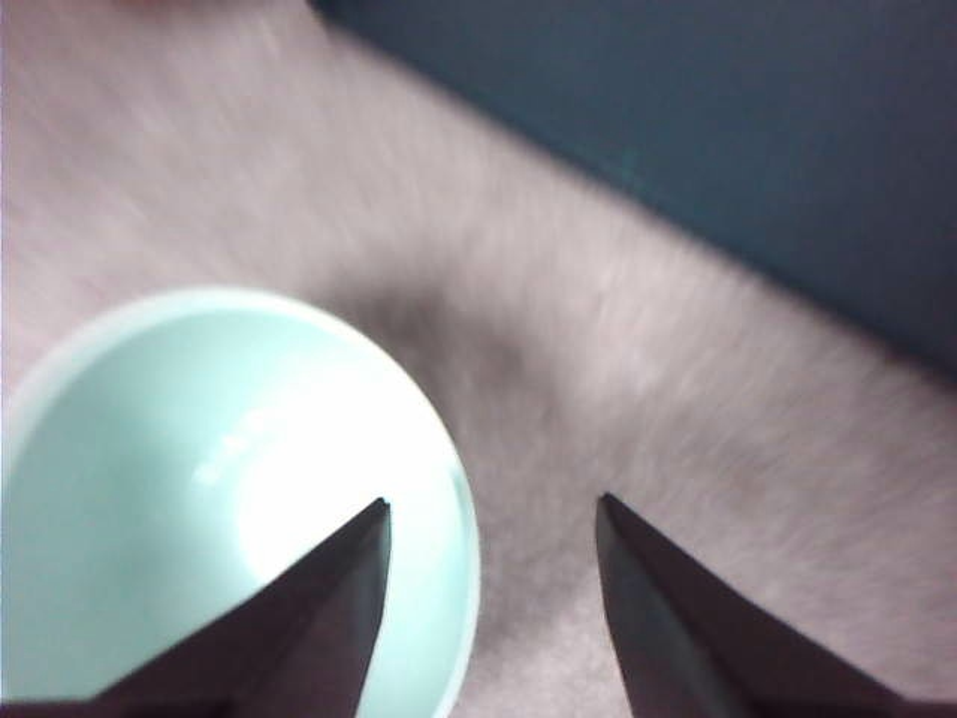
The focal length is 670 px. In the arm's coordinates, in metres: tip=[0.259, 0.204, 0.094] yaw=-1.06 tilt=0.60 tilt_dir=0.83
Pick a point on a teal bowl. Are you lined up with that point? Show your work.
Teal bowl: pixel (211, 427)
Spot straight below the gripper: (543, 510)
Error right in the image: about -0.096 m
Error up in the image: about 0.023 m
Image right, in the arm's axes = (cos(yaw), sin(yaw)) = (cos(-1.06), sin(-1.06)) = (0.489, -0.872)
Image up, in the arm's axes = (-sin(yaw), cos(yaw)) = (0.872, 0.489)
Move = error right * image right + error up * image up = -0.096 * (0.489, -0.872) + 0.023 * (0.872, 0.489) = (-0.027, 0.095) m
New position = tip + move = (0.259, 0.204) + (-0.027, 0.095) = (0.232, 0.299) m
Distance to move = sqrt((-0.027)^2 + 0.095^2) = 0.099 m
Lined up (within 0.02 m)? 0.099 >= 0.02, so no
